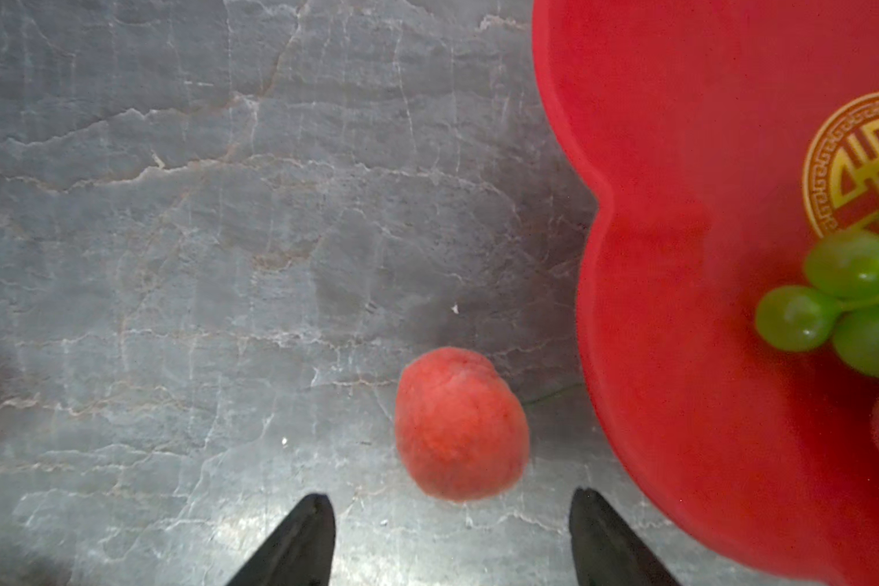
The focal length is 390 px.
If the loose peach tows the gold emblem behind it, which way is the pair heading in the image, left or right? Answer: left
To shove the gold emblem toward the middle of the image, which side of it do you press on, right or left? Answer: right
